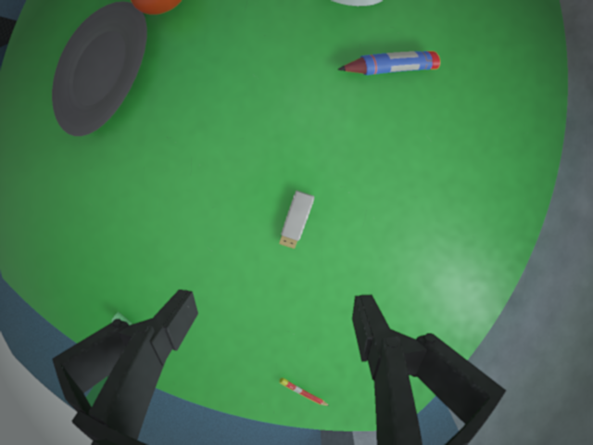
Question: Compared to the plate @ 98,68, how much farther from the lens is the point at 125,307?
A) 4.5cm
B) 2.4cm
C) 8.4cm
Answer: C)

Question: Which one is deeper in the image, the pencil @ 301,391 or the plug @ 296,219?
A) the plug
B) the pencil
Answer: B)

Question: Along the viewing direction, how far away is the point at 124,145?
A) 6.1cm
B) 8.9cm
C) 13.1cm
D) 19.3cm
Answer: D)

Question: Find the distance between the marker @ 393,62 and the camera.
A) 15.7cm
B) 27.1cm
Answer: A)

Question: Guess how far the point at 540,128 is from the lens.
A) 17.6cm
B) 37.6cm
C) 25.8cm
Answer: A)

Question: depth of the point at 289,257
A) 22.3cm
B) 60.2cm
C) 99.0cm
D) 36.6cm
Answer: A)

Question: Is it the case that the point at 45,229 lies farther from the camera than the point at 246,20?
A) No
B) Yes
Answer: B)

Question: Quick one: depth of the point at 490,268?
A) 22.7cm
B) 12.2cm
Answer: A)

